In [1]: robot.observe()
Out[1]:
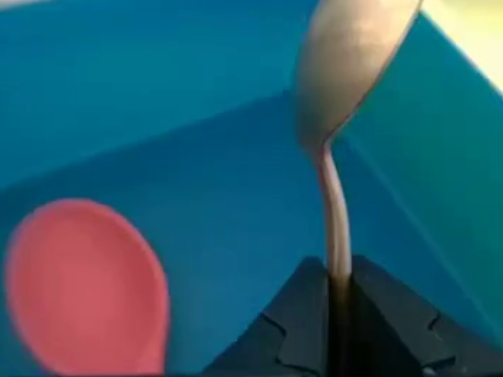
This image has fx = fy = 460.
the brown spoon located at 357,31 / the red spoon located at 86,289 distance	11.4 cm.
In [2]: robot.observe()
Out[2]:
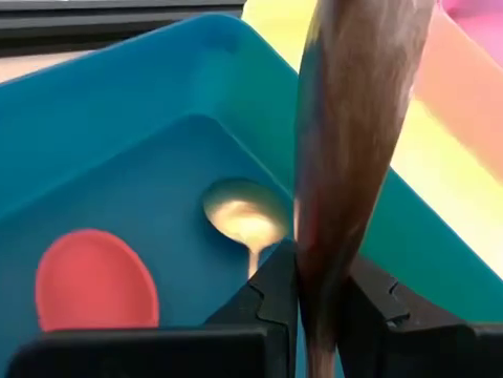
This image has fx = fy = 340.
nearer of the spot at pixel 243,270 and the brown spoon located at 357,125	The brown spoon located at 357,125.
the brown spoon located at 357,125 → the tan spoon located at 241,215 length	14.1 cm.
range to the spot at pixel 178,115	21.6 cm.
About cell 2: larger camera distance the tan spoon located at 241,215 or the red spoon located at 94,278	The tan spoon.
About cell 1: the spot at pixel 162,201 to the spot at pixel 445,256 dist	11.8 cm.
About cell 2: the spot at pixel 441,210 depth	26.0 cm.
